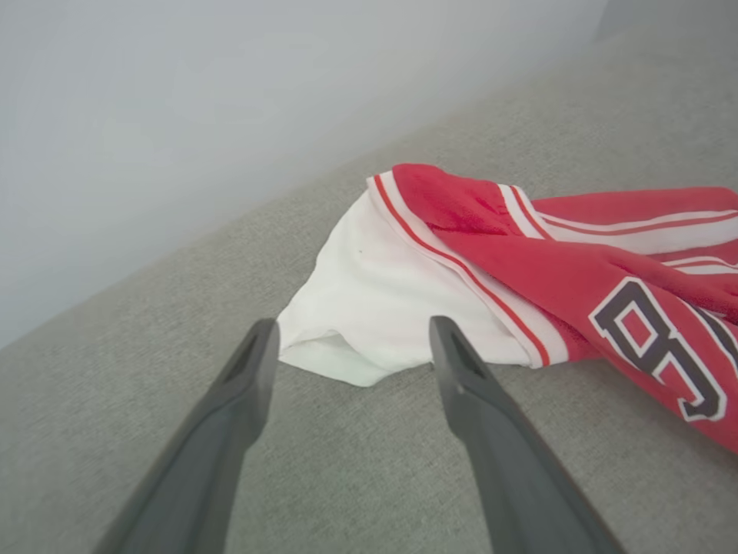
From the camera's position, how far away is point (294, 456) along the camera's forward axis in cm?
20.4

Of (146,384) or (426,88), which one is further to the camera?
(426,88)

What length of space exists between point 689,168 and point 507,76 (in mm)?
306

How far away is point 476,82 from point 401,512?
1.649 feet

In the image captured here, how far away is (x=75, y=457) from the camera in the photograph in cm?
22.2

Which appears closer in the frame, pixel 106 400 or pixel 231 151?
pixel 106 400

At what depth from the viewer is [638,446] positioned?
186mm

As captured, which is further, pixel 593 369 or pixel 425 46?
pixel 425 46

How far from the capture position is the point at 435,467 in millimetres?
193

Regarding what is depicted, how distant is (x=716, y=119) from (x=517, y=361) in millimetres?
307

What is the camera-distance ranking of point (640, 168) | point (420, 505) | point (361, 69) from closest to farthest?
point (420, 505)
point (640, 168)
point (361, 69)

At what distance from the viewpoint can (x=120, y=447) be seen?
222mm

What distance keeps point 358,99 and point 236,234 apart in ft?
0.750

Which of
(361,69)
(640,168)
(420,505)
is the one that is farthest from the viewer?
(361,69)

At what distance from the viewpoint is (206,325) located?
260mm

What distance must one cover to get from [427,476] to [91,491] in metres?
0.190

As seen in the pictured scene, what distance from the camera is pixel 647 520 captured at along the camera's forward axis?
17.1cm

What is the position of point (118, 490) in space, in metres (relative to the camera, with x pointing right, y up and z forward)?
(-0.141, -0.121, 0.208)

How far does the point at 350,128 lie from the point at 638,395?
384 mm

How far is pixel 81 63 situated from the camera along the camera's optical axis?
0.902ft

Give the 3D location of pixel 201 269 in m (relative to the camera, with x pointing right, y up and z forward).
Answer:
(-0.130, 0.006, 0.290)

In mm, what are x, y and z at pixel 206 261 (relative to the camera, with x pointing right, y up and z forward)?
(-128, 12, 294)

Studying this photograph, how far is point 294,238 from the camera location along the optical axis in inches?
11.56
